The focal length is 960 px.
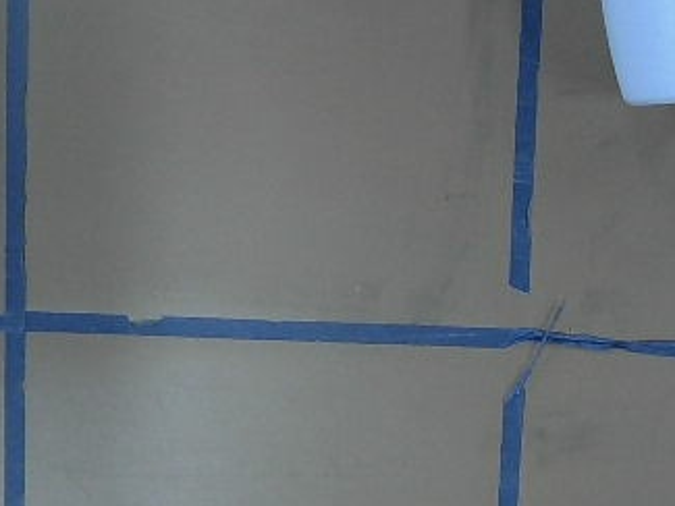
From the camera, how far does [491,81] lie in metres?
0.459

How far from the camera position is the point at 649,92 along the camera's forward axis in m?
0.410

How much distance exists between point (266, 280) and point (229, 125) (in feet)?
0.252

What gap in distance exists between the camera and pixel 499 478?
0.470 m

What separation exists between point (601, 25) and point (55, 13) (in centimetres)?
25.9

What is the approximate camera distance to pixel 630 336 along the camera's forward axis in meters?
0.460

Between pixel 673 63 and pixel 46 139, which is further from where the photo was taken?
pixel 46 139

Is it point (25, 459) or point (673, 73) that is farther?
point (25, 459)

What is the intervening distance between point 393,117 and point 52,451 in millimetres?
235

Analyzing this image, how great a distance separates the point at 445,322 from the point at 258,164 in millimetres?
118

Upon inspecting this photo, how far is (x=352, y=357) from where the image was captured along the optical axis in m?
0.472

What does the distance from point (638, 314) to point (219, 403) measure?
0.211 m

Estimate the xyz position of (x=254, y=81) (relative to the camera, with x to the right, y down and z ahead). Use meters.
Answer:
(-0.039, -0.082, 0.467)

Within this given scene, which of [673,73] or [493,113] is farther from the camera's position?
[493,113]

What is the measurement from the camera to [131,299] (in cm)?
47.9

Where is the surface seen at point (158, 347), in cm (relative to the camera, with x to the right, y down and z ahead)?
(-8.7, 4.6, 47.9)

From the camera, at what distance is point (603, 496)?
18.35 inches

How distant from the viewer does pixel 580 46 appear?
455mm

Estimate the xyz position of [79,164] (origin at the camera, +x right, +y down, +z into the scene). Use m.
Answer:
(-0.123, -0.042, 0.476)

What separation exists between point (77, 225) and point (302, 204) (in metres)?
0.109

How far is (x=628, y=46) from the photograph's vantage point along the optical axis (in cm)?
41.1
